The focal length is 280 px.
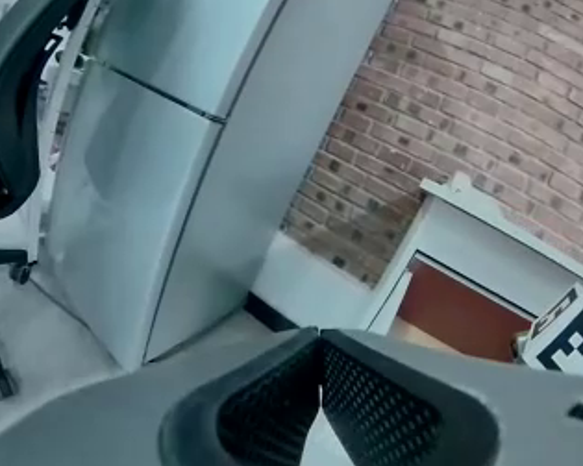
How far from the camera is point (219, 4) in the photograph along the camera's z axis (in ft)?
1.24

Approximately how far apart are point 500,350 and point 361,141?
2.417ft

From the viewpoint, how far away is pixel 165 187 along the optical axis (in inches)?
18.57

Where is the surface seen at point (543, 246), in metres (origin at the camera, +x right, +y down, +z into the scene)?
(0.293, 0.025, 0.258)

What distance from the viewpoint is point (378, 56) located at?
82.0cm

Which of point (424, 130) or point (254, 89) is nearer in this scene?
point (254, 89)

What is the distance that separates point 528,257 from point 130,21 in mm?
855

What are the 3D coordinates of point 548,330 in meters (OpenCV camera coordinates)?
(0.183, 0.077, 0.154)

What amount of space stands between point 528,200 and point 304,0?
84.9cm

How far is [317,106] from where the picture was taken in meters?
0.71

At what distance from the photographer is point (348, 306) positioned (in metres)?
0.99

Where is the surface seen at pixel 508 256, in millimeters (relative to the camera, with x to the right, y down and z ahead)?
(283, 38, 310)

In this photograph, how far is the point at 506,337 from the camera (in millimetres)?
355

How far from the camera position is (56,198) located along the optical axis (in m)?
0.66

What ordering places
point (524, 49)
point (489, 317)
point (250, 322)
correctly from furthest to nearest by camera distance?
point (250, 322) > point (524, 49) > point (489, 317)

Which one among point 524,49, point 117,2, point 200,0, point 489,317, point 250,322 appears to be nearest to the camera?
point 489,317

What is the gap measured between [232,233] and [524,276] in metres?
0.62

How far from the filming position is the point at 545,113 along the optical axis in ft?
2.06

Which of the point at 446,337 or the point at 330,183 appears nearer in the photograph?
the point at 446,337

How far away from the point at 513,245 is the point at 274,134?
0.52m

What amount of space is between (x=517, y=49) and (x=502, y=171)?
42.4 centimetres

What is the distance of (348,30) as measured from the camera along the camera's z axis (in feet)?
2.00
